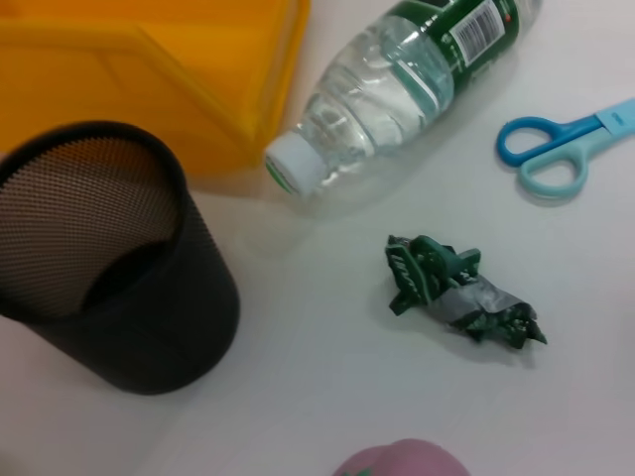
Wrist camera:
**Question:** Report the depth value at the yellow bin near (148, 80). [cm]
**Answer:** Looks like 26.3 cm.

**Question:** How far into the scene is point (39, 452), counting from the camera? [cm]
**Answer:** The depth is 28.8 cm.

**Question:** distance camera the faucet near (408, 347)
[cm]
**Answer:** I can't tell, because I don't see any faucet.

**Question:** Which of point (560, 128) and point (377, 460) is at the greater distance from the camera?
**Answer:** The farther one is point (560, 128).

